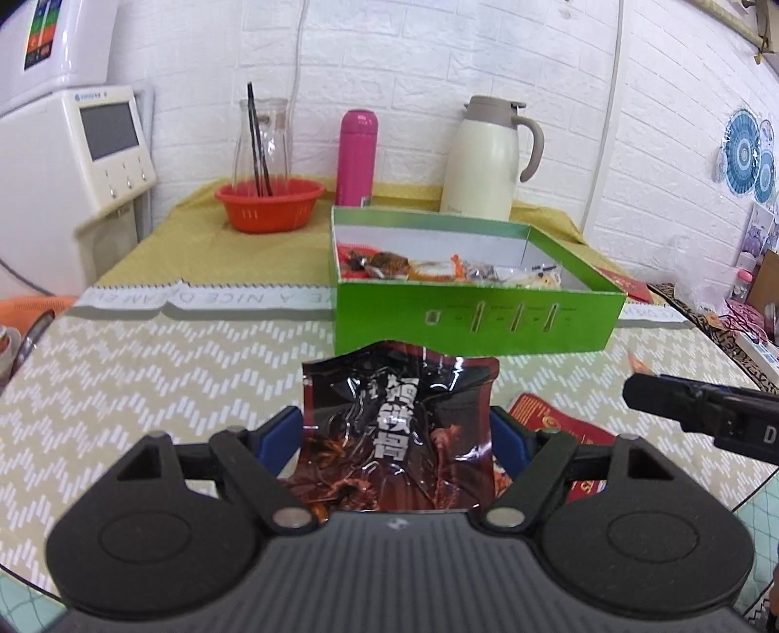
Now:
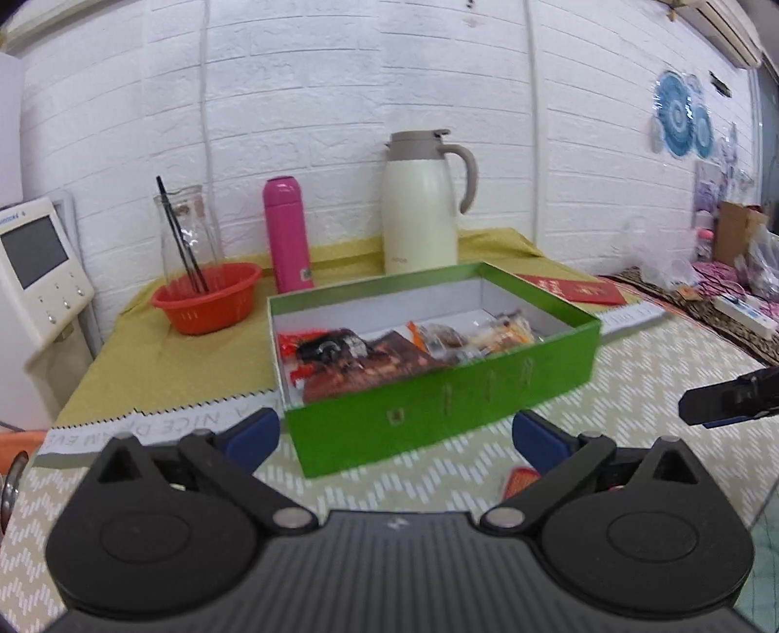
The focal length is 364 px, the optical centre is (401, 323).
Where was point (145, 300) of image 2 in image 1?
[204, 197]
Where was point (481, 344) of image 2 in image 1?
[516, 282]
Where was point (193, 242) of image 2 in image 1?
[269, 148]
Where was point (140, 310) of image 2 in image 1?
[197, 205]
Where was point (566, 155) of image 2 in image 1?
[629, 158]
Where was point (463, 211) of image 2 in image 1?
[523, 180]
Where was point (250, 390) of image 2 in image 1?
[297, 283]
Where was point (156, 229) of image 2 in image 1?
[232, 131]
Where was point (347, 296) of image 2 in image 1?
[404, 223]
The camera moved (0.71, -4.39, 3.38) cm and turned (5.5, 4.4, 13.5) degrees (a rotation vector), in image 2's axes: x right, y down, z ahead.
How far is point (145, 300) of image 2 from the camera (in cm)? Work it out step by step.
Match in image 1: (204, 197)
Lens distortion: too large to triangulate
Depth ~ 53.4 cm
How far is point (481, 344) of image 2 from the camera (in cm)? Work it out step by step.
Match in image 1: (516, 282)
Lens distortion: small
With the camera's turn undone = (516, 282) rotated by (-5.5, -4.4, -13.5) degrees = (477, 296)
Disparity in y = 296 - 344 = -48 px
Pixels from centre = 296 - 323 = -27 px
Depth = (focal length * move down - pixels from centre * move ahead) / disparity = (364 * (-4.39) - (-27) * 3.38) / (-48) = (-1597.96 - (-91.26)) / (-48) = -1506.7 / (-48) = 31.4 cm
